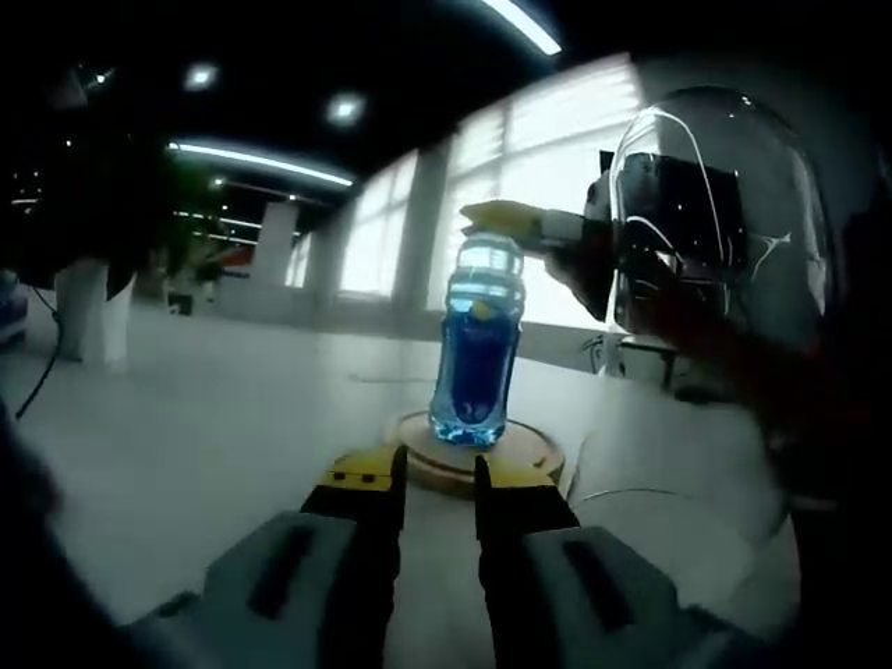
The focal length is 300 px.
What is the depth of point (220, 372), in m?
0.336
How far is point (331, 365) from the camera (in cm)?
56.0
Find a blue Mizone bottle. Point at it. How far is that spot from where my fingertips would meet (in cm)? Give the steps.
Where the fingertips would meet: at (448, 437), depth: about 12.4 cm
Blue Mizone bottle: at (484, 296), depth: about 22.7 cm
Forward = object depth - fingertip depth = 22.7 - 12.4 = 10.3 cm
Right of the fingertips: about 2.6 cm
Down from the fingertips: about -7.2 cm
Distance = sqrt(forward^2 + right^2 + down^2) = sqrt(10.3^2 + 2.6^2 + (-7.2)^2) = 12.8 cm
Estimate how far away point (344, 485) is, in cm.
8.2
